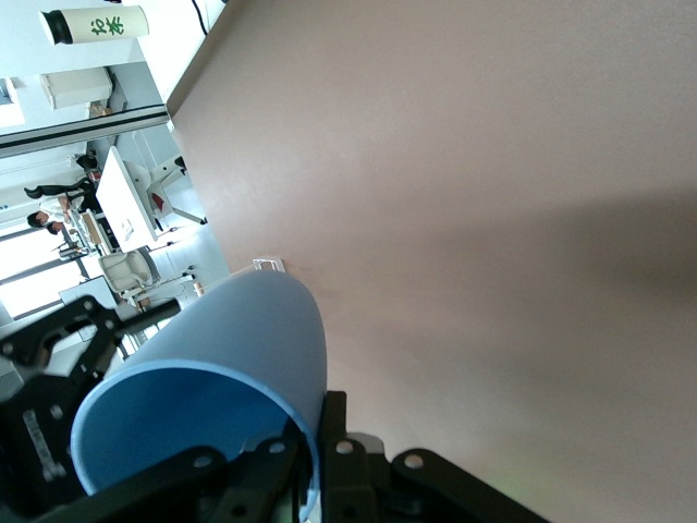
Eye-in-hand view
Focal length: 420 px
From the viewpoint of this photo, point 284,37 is 61.0 cm away.
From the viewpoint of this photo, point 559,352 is 44.8 cm away.
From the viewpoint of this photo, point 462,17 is 38.9 cm away.
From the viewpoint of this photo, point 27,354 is 24.0 cm away.
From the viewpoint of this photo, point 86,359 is 24.8 cm away.
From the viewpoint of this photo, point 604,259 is 37.1 cm away.
